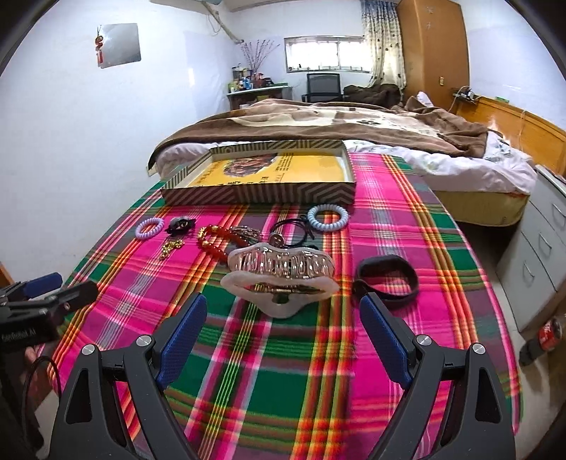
**Is it the striped shallow cardboard tray at (258, 196) or the spot at (309, 411) that's closer to the camera?
(1) the spot at (309, 411) (2) the striped shallow cardboard tray at (258, 196)**
1

**Verify: the spot at (394, 72) has smaller depth from the camera than the spot at (205, 128).
(1) No (2) Yes**
1

**Which sits closer to the camera, the spot at (233, 291) or the spot at (430, 142), in this frame?
(1) the spot at (233, 291) (2) the spot at (430, 142)**
1

**How far does the camera sit from the spot at (337, 234)?
(1) 0.521 meters (2) 0.122 meters (3) 0.252 meters (4) 0.059 meters**
3

**Camera-to-spot at (247, 405) range?
(1) 0.080 meters (2) 0.117 meters**
2

